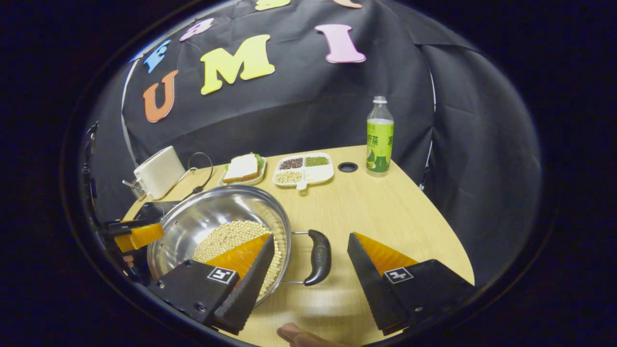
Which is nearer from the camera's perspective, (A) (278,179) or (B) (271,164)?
(A) (278,179)

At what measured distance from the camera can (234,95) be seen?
0.533m

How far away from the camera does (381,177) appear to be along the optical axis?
36.0 cm

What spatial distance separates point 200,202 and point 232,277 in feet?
0.895

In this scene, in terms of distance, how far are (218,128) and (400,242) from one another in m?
0.794

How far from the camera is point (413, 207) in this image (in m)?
0.250

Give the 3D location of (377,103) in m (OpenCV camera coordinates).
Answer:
(0.145, -0.180, 0.275)

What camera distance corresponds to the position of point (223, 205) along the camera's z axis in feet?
0.903

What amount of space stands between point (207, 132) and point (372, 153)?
72.2 centimetres

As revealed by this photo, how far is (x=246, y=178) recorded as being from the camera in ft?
1.343

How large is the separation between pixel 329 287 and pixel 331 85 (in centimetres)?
70.4

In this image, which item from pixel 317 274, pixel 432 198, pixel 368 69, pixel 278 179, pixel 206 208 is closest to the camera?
pixel 317 274

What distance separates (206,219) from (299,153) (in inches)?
15.14

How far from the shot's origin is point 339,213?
0.282 meters

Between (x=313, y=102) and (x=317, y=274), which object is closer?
(x=317, y=274)

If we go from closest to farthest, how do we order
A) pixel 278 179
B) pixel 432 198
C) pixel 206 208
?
pixel 206 208 → pixel 278 179 → pixel 432 198

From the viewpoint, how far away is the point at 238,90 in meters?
0.523

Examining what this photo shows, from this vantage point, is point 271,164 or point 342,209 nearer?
point 342,209

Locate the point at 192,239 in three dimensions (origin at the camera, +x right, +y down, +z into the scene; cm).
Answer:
(-23.8, 14.2, 22.0)

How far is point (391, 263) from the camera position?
0.261ft

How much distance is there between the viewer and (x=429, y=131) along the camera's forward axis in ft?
1.921

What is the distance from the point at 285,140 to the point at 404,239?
61.1 cm

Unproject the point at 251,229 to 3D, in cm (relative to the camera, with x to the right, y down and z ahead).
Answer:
(-10.4, 10.5, 24.8)
